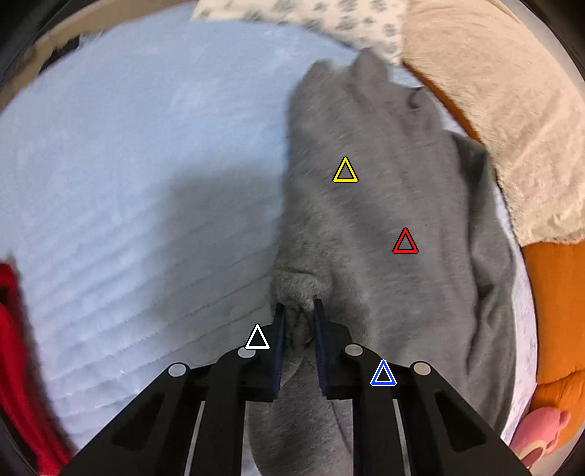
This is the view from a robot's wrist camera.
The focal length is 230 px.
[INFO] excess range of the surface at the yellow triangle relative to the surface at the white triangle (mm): 62
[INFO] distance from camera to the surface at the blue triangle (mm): 62
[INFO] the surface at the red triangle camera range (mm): 145
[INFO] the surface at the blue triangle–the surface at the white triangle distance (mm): 50
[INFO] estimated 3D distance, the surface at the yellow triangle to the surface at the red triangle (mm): 65
